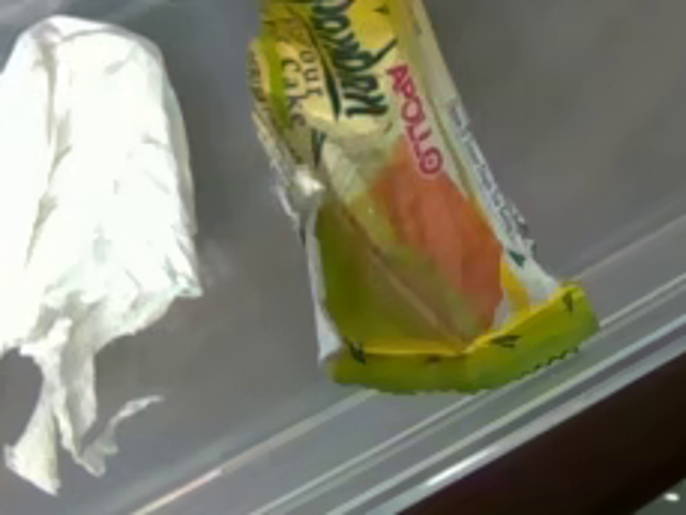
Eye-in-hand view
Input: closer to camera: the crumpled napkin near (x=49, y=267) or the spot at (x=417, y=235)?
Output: spot at (x=417, y=235)
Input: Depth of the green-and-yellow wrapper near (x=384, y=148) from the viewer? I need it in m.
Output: 0.208
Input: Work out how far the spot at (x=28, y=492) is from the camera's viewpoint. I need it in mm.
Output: 274
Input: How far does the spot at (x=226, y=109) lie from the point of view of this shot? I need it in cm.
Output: 26.7
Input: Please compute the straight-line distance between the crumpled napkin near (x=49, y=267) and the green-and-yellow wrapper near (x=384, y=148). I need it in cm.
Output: 8.0
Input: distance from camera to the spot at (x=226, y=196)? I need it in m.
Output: 0.267
